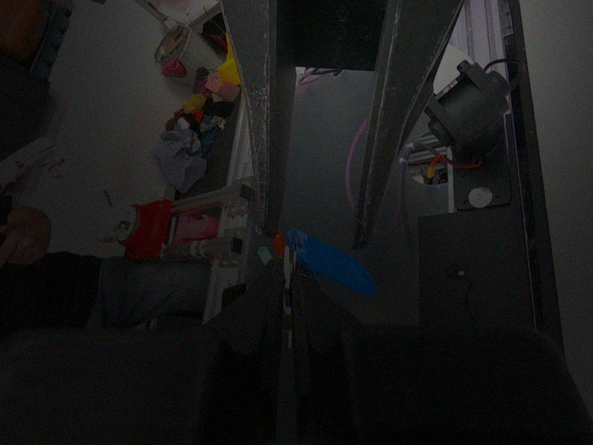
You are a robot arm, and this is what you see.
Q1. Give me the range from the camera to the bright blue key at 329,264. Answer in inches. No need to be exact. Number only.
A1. 5

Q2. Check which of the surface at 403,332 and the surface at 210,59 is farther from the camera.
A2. surface at 210,59

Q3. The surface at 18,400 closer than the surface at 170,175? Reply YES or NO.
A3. YES.

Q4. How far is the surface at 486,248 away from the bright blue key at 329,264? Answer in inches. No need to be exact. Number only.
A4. 16

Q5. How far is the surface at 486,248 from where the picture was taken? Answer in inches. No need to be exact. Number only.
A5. 18

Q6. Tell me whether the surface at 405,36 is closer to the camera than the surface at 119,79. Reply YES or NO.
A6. YES.

